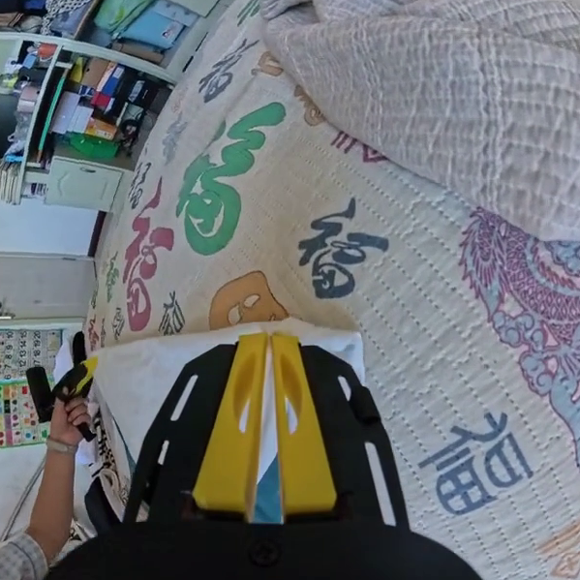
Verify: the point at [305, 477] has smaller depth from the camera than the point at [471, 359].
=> Yes.
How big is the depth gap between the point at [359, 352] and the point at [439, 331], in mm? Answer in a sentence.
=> Relative to the camera, the point at [359, 352] is deeper than the point at [439, 331] by 20 mm.
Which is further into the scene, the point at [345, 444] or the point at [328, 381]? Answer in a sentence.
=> Of the point at [345, 444] and the point at [328, 381], the camera is farther from the point at [328, 381].
